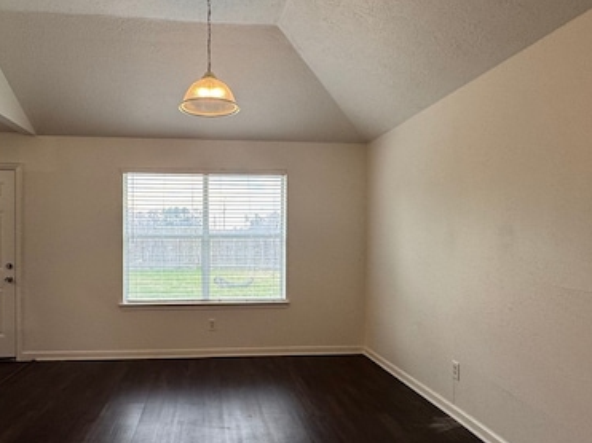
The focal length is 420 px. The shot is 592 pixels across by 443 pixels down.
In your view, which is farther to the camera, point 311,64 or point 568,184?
point 311,64

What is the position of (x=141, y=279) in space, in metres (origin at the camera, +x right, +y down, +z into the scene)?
(-1.76, 0.67, 4.51)

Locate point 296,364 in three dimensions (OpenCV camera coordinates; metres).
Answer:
(-0.03, 1.54, 4.45)

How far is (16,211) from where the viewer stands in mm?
4132

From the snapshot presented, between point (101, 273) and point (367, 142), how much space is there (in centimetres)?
336

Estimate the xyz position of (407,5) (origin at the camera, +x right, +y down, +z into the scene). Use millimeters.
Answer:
(644, -1292, 2760)

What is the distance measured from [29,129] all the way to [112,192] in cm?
102

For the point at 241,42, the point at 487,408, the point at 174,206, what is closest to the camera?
the point at 487,408

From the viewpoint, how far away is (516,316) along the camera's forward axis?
269cm

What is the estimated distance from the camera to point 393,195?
4440mm

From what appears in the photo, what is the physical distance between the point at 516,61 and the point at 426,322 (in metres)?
2.06

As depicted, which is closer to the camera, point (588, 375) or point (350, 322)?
point (588, 375)

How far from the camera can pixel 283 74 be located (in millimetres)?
4003

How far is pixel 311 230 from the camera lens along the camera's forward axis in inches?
194

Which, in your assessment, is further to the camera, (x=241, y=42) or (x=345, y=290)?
(x=345, y=290)

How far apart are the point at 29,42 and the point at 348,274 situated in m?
3.88

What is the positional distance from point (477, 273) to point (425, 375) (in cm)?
115

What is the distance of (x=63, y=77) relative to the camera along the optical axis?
3.61m

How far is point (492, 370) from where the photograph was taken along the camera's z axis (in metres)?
2.87

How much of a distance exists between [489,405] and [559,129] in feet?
5.70

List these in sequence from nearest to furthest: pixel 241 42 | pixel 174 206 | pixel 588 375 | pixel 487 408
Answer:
pixel 588 375
pixel 487 408
pixel 241 42
pixel 174 206

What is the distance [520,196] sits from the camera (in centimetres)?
271

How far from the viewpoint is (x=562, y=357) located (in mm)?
2341
